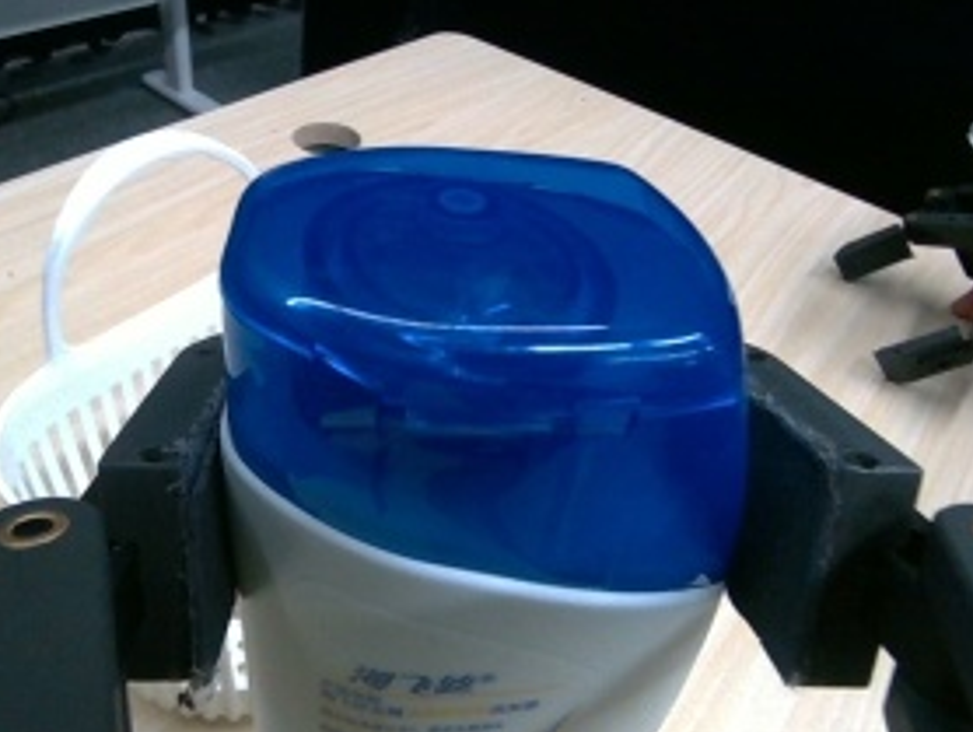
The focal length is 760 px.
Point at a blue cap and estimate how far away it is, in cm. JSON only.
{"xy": [488, 408], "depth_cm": 6.6}
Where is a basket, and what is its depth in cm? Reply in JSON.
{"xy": [64, 411], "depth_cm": 23.3}
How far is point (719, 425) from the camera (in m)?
0.072
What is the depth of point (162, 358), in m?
0.257
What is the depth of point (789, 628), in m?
0.077
